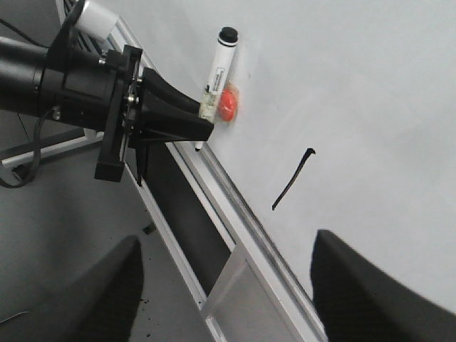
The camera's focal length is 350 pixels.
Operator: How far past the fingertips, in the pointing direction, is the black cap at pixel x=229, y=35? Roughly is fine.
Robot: ~171 millimetres.
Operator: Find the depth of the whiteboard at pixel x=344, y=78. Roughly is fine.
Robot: ~200 millimetres.
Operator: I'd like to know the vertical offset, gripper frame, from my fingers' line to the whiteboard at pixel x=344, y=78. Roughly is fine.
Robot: Up by 46 millimetres.
